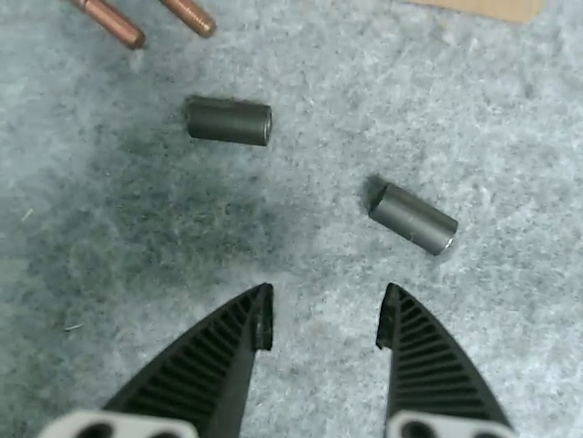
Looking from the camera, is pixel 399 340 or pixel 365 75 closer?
pixel 399 340

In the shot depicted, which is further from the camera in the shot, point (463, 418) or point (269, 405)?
point (269, 405)

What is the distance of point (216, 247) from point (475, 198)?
118mm

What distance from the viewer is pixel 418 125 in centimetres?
19.1

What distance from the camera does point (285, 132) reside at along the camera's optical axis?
18.8 cm

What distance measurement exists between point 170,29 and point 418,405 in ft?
0.619

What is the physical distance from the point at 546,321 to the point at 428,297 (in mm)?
51

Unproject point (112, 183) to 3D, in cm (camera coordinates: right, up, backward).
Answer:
(-8.3, 1.6, -18.1)

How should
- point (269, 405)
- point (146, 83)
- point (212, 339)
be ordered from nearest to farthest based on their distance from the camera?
1. point (212, 339)
2. point (269, 405)
3. point (146, 83)

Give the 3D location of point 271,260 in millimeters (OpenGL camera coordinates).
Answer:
(-13, -18, -178)

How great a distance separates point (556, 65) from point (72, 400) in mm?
263

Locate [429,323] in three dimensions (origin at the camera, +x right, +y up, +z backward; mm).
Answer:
(34, -27, -108)

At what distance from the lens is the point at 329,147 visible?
188mm

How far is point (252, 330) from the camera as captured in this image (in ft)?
0.366

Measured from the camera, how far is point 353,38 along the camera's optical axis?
197 mm

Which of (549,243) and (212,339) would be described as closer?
(212,339)

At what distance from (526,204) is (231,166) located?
135 millimetres

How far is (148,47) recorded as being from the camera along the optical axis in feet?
0.630

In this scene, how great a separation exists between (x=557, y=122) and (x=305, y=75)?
121 mm

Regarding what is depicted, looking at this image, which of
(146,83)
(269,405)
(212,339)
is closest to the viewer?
(212,339)

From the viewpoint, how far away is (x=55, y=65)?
0.189m

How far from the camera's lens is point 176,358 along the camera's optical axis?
9.0 centimetres

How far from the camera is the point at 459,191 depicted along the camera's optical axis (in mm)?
187
